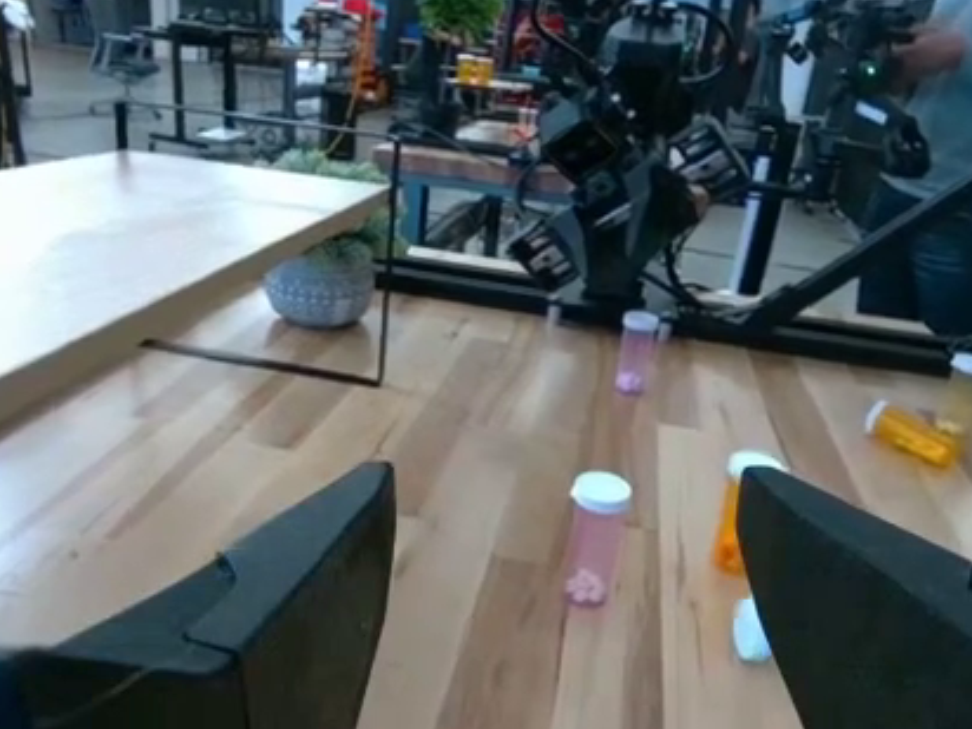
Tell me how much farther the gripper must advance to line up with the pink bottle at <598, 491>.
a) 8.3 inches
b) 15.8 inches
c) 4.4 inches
a
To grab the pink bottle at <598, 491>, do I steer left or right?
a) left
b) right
b
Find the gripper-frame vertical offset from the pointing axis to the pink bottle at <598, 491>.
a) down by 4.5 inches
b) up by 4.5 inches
a
